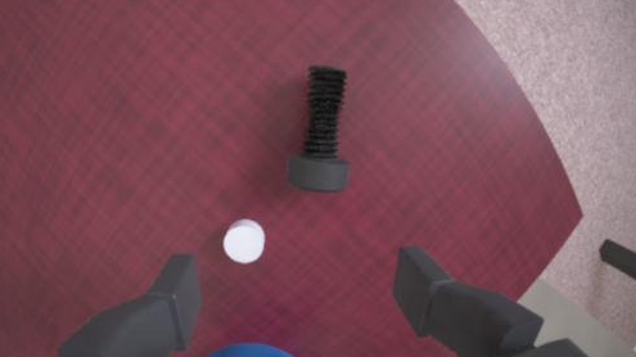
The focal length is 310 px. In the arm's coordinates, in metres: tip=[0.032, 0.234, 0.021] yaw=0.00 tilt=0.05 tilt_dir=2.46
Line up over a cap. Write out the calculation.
Cap: pixel (244, 240)
Going straight down, the gripper lands at: (293, 226)
Gap right in the picture ≈ -0.027 m
Gap up in the picture ≈ -0.004 m
Picture right, in the arm's axes = (cos(yaw), sin(yaw)) = (cos(0.00), sin(0.00)) = (1.000, 0.000)
Picture up, in the arm's axes = (-sin(yaw), cos(yaw)) = (0.000, 1.000)
Move = gap right * picture right + gap up * picture up = -0.027 * (1.000, 0.000) + (-0.004) * (0.000, 1.000) = (-0.027, -0.004) m
Goal = tip + move = (0.032, 0.234) + (-0.027, -0.004) = (0.005, 0.230) m
Length of the move = sqrt((-0.027)^2 + (-0.004)^2) = 0.027 m
Lined up before moving (within 0.02 m)? 0.027 >= 0.02, so no
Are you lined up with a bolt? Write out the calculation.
Bolt: pixel (321, 135)
Going straight down, the gripper lands at: (293, 226)
Gap right in the picture ≈ 0.012 m
Gap up in the picture ≈ 0.052 m
Picture right, in the arm's axes = (cos(yaw), sin(yaw)) = (cos(0.00), sin(0.00)) = (1.000, 0.000)
Picture up, in the arm's axes = (-sin(yaw), cos(yaw)) = (0.000, 1.000)
Move = gap right * picture right + gap up * picture up = 0.012 * (1.000, 0.000) + 0.052 * (0.000, 1.000) = (0.012, 0.052) m
Goal = tip + move = (0.032, 0.234) + (0.012, 0.052) = (0.044, 0.286) m
Length of the move = sqrt(0.012^2 + 0.052^2) = 0.053 m
Lined up (within 0.02 m)? 0.053 >= 0.02, so no
